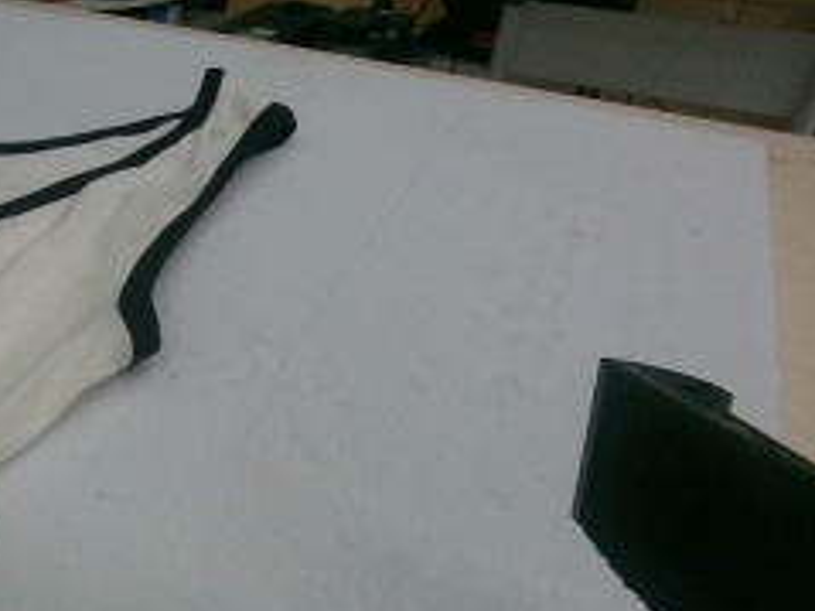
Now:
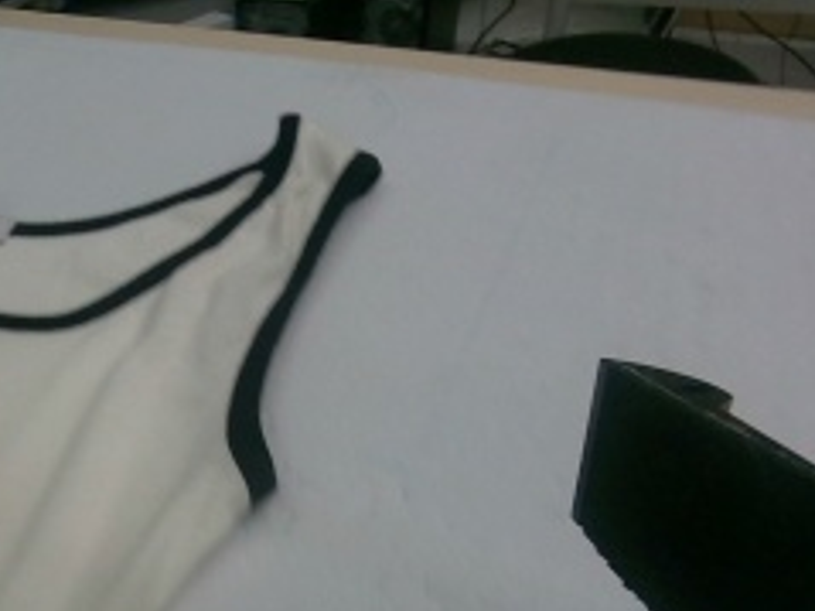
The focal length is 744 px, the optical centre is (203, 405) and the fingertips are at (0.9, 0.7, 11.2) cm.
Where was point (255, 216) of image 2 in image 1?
[172, 147]
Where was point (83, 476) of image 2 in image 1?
out of view
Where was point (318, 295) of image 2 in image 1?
[222, 212]
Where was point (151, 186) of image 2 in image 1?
[78, 123]
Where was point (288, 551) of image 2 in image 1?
[165, 405]
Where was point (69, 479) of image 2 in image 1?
out of view
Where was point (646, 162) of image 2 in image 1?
[535, 143]
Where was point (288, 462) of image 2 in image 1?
[174, 335]
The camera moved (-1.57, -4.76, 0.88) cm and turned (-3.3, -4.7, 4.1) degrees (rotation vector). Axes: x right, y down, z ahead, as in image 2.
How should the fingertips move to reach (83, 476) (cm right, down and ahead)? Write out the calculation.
Match in image 1: out of view, so can't triangulate
Estimated depth ≈ 20.1 cm
Right of the camera = (x - centre x) × depth / focal length = (83 - 203) × 20.1 / 744 = -3.2 cm
Down from the camera = (y - centre y) × depth / focal length = (476 - 405) × 20.1 / 744 = 1.9 cm
From the fingertips = (right, down, depth) - fingertips = (-3.2, 1.9, 20.1) - (0.9, 0.7, 11.2) = (-4.1, 1.2, 8.9) cm
If I closed now, would that point be between the fingertips? no
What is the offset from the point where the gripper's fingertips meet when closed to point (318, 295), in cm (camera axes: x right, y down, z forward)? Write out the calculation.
Match in image 1: (222, 212)
Lens distortion: small
Corrected for the turn = (222, 212) rotated by (3.3, 4.7, -4.1) degrees = (268, 161)
Disparity in y = 161 - 295 = -134 px
Pixels from centre = 161 - 405 = -244 px
Depth = (focal length × move down - pixels from centre × move ahead) / disparity = (744 × (-4.76) - (-244) × 0.88) / (-134) = (-3541.44 - (-214.72)) / (-134) = -3326.72 / (-134) = 24.8 cm
Right of the camera = (x - centre x) × depth / focal length = (318 - 203) × 24.8 / 744 = 3.8 cm
Down from the camera = (y - centre y) × depth / focal length = (295 - 405) × 24.8 / 744 = -3.7 cm
From the fingertips = (right, down, depth) - fingertips = (3.8, -3.7, 24.8) - (0.9, 0.7, 11.2) = (2.9, -4.4, 13.6) cm
If I closed now, would that point be between the fingertips? no
